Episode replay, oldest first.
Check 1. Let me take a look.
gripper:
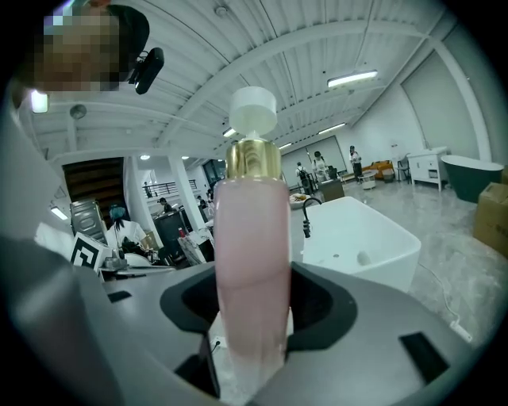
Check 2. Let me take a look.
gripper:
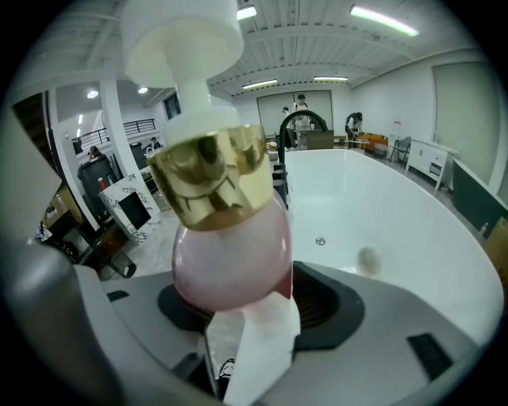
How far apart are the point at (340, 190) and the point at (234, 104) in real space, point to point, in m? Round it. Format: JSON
{"estimate_m": 6.4}
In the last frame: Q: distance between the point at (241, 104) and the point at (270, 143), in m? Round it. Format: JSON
{"estimate_m": 3.4}
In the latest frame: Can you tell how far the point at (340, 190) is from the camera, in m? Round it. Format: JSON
{"estimate_m": 1.0}
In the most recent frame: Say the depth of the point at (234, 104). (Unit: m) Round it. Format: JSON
{"estimate_m": 4.9}
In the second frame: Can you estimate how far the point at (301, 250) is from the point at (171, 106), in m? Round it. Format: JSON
{"estimate_m": 9.8}
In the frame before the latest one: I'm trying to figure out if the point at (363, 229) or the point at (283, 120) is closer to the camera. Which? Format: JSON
{"estimate": "point at (363, 229)"}
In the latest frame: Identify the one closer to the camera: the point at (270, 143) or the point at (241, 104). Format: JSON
{"estimate": "point at (270, 143)"}
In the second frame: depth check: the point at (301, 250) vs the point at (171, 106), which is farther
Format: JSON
{"estimate": "point at (171, 106)"}
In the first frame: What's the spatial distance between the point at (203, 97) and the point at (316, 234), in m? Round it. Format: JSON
{"estimate_m": 2.7}
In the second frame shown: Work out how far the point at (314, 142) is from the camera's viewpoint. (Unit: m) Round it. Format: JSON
{"estimate_m": 1.7}
